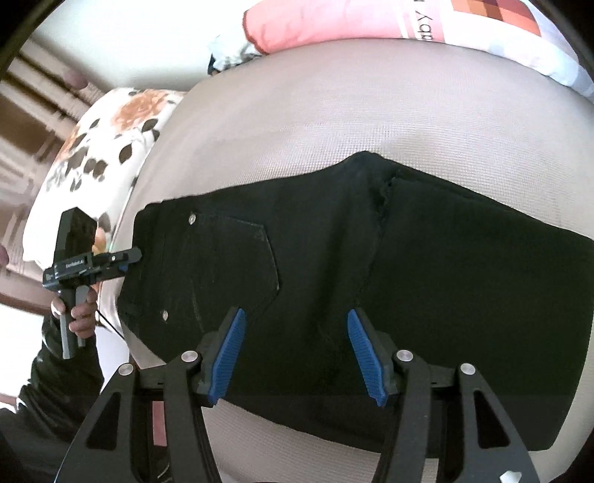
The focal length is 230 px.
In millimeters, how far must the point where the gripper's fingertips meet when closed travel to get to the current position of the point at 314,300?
53

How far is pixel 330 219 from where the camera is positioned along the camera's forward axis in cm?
19.3

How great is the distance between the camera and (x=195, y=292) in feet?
0.735

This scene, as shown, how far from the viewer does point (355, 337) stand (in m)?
0.104

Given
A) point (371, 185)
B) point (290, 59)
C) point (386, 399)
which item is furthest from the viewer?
point (290, 59)

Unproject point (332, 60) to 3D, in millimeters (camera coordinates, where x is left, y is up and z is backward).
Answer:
(-61, 310, -270)

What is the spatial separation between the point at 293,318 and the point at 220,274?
0.292 feet

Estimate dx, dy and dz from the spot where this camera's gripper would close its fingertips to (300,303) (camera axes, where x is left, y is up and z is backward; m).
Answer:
(-0.003, -0.005, -0.055)

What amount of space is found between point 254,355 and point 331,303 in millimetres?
82

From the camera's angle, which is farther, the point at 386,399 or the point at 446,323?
the point at 446,323

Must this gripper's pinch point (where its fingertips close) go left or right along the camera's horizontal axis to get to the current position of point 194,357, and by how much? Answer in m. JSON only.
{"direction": "left", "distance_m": 0.040}

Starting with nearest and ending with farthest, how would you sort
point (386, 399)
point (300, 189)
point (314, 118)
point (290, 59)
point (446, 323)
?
point (386, 399) < point (446, 323) < point (300, 189) < point (314, 118) < point (290, 59)

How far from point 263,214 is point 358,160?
0.103 m

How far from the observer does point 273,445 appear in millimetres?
155

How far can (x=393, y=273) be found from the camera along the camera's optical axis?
163 millimetres

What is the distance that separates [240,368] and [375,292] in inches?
5.29

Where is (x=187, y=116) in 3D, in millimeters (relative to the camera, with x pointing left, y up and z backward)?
(234, 294, -395)

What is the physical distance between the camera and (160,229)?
0.254 meters

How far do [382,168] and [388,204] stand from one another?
33mm

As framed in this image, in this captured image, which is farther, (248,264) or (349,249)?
(248,264)

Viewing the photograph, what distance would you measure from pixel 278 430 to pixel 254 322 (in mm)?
106

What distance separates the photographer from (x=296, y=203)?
209mm

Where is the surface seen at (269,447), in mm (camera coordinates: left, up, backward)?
(24, -183, -155)

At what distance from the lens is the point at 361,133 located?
0.213 m

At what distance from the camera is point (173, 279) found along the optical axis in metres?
0.235

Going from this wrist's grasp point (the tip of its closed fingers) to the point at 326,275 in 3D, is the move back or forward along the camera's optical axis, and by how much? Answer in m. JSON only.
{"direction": "forward", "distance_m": 0.054}

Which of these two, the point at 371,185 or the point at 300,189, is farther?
the point at 300,189
